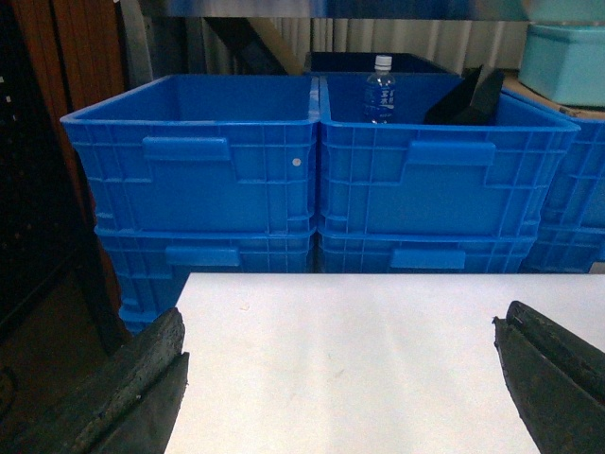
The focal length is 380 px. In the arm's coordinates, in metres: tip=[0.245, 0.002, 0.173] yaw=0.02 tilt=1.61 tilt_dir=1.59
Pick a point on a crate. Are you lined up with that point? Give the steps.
Crate: at (183, 153)
Going straight down, the gripper lands: below the picture
Offset right in the picture ≈ -0.159 m
Offset up in the picture ≈ 0.372 m
Picture right, in the arm's axes = (cos(yaw), sin(yaw)) = (cos(0.02), sin(0.02)) = (1.000, 0.020)
Picture up, in the arm's axes = (-sin(yaw), cos(yaw)) = (-0.020, 1.000)
Move = offset right · picture right + offset up · picture up = -0.159 · (1.000, 0.020) + 0.372 · (-0.020, 1.000) = (-0.166, 0.369) m
Goal = tip + move = (0.245, 0.002) + (-0.166, 0.369) = (0.079, 0.371) m
Distance to move = √((-0.166)² + 0.369²) = 0.405 m
Lined up (within 0.02 m)? 0.405 ≥ 0.02, so no
